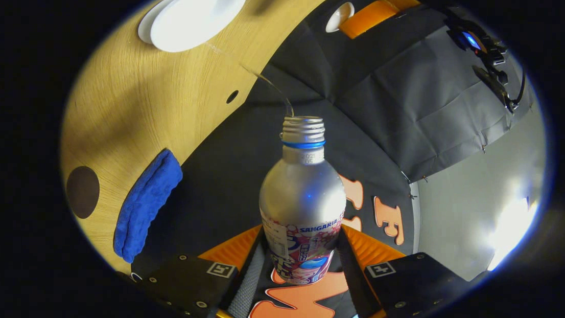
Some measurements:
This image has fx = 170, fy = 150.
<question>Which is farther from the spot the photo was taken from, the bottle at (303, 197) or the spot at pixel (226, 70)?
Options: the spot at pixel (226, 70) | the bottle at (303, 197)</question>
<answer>the spot at pixel (226, 70)</answer>
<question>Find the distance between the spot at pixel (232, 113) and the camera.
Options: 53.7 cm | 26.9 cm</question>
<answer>53.7 cm</answer>
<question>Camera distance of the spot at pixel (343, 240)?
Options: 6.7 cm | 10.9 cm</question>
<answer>10.9 cm</answer>
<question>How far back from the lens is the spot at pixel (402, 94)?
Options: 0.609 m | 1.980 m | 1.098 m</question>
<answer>0.609 m</answer>
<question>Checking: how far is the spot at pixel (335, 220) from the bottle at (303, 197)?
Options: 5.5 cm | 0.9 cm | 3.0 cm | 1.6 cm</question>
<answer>3.0 cm</answer>
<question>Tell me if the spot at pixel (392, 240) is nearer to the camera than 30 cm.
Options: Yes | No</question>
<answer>No</answer>
